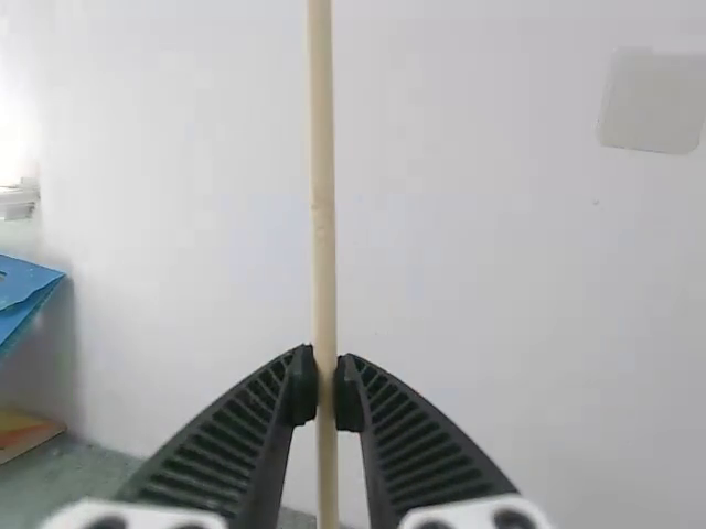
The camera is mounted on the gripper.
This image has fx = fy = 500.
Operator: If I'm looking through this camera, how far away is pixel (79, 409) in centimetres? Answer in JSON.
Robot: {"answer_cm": 55.6}
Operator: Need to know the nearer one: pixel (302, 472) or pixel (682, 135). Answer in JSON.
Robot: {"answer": "pixel (682, 135)"}
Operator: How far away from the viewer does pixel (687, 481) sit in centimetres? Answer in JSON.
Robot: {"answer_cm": 34.3}
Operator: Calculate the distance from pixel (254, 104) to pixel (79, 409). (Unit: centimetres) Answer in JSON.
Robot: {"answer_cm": 39.9}
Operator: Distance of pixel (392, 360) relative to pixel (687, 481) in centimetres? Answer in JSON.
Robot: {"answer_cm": 22.3}
